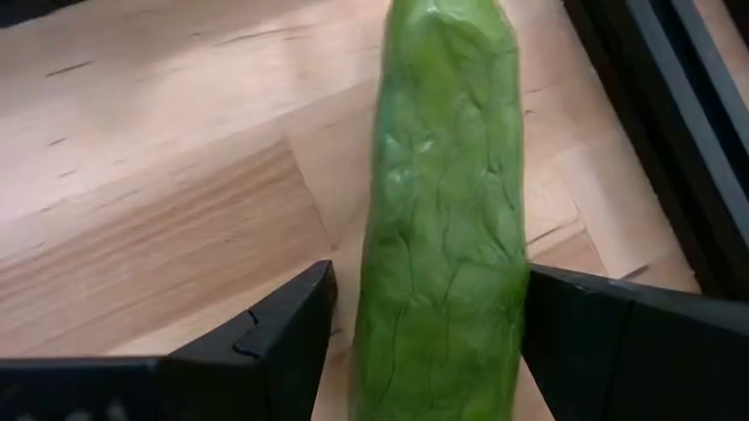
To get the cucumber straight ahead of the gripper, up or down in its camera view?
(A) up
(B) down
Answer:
(A) up
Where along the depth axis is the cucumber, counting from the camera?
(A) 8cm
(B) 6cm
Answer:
(A) 8cm
